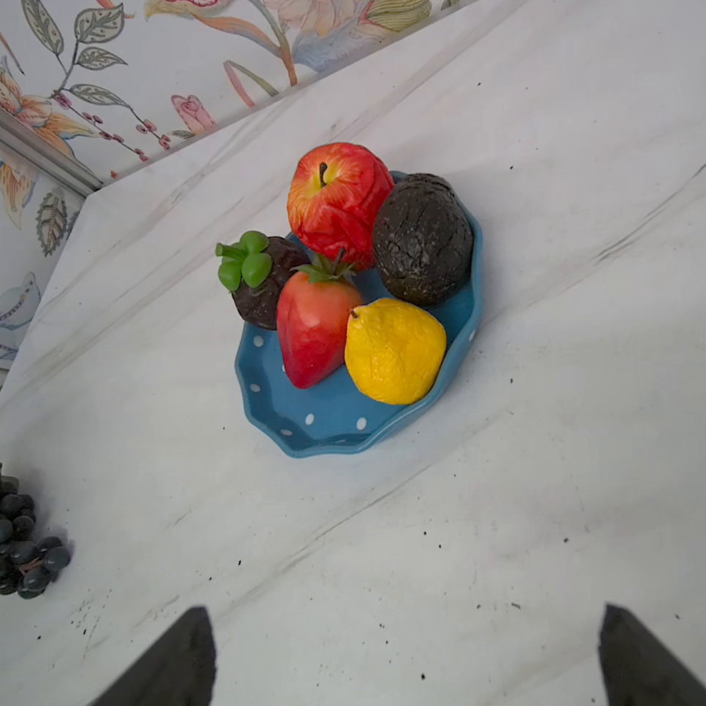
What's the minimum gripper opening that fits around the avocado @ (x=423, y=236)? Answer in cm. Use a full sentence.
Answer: The real-world width of the avocado @ (x=423, y=236) is close to 5.6 cm.
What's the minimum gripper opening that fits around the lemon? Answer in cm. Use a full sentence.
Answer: Edge to edge, the lemon spans 5.2 cm.
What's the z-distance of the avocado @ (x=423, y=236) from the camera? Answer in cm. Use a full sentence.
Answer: From where the picture was taken, the avocado @ (x=423, y=236) is about 26.1 cm away.
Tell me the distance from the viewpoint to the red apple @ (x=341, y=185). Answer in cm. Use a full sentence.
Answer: The camera sees the red apple @ (x=341, y=185) at a depth of 29.7 cm.
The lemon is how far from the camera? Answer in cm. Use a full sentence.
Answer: The depth of the lemon is 25.7 cm.
